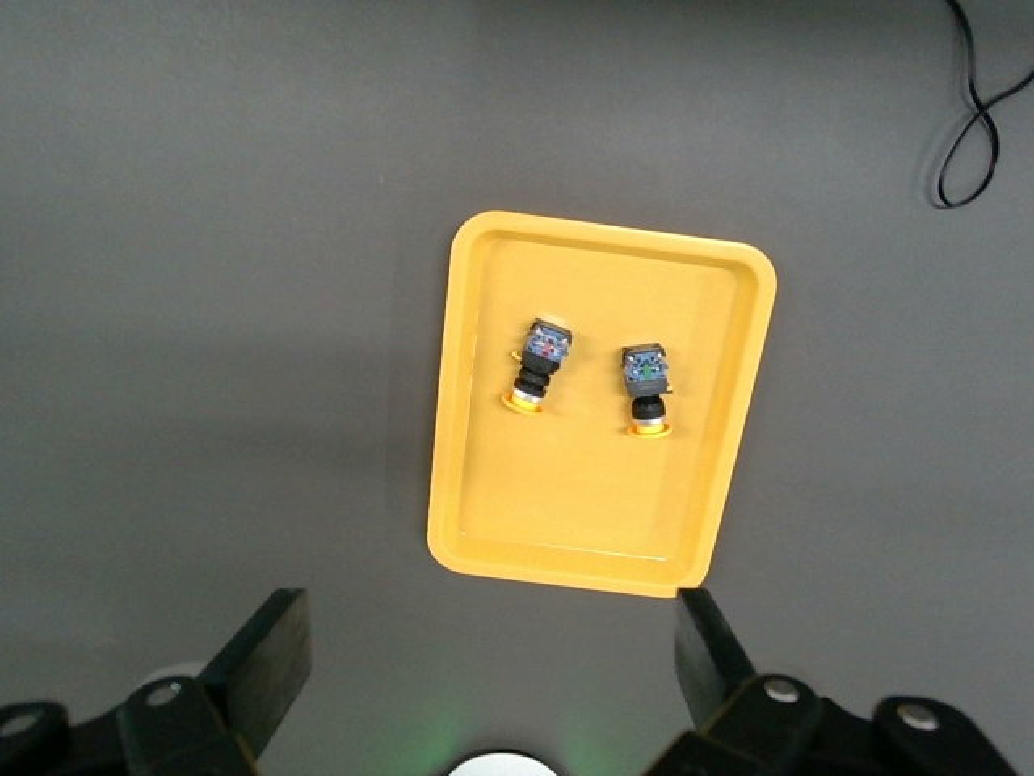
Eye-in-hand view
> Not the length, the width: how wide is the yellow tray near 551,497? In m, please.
0.262 metres, roughly.
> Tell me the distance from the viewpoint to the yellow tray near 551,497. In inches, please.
Around 23.4 inches.
